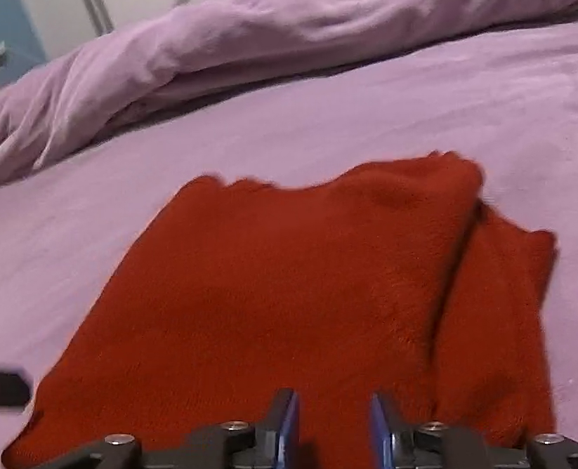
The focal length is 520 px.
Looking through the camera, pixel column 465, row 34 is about 27.6 in away.
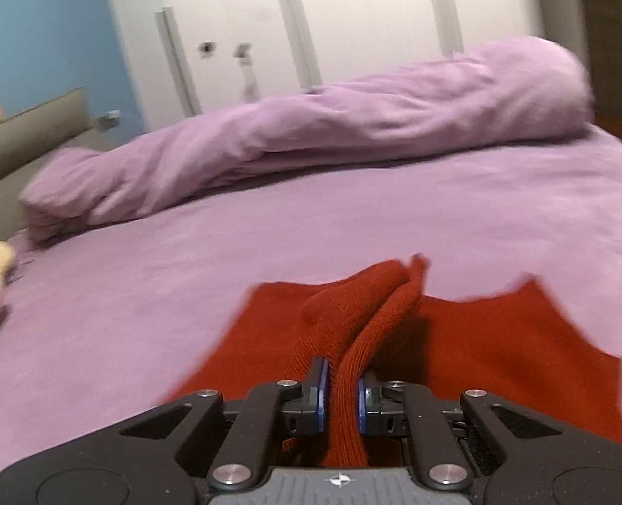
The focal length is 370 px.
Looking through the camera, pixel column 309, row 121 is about 26.9 in away.
